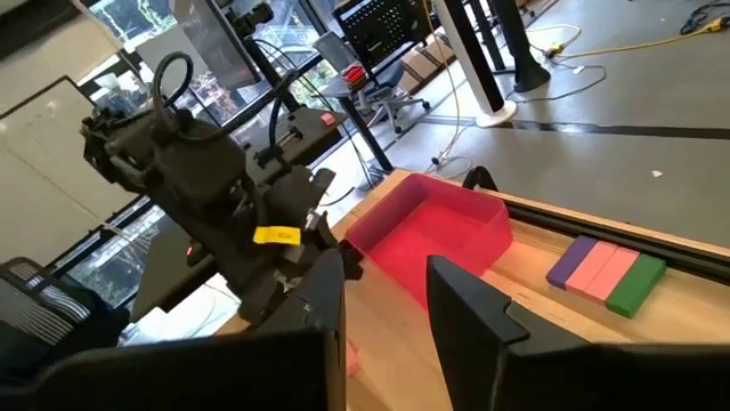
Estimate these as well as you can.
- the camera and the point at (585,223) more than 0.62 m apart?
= no
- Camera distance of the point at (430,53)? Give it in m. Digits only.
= 3.707
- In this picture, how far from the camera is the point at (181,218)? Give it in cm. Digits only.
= 35.7
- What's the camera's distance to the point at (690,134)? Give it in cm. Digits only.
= 167.9
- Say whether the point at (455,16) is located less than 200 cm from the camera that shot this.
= no
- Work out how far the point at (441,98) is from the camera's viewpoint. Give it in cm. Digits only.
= 356.8
